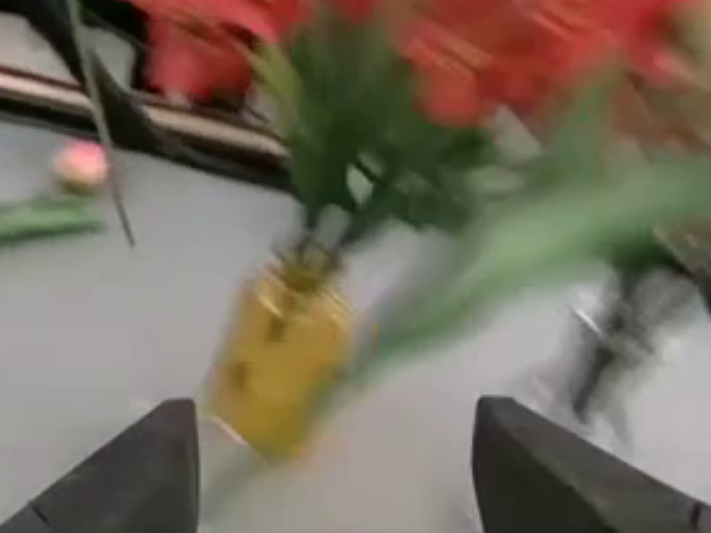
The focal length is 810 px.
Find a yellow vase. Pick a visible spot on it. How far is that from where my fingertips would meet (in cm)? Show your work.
Where the fingertips would meet: pixel (340, 436), depth ≈ 10.9 cm
Yellow vase: pixel (282, 355), depth ≈ 40.3 cm
Ahead = object depth - fingertip depth = 40.3 - 10.9 = 29.4 cm
Right of the fingertips ≈ 0.0 cm
Down from the fingertips ≈ 1.0 cm
Total distance = √(ahead² + right² + down²) = √(29.4² + 0.0² + 1.0²) = 29.4 cm
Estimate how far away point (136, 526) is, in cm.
7.2
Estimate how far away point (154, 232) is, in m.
0.586
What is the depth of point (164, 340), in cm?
49.0
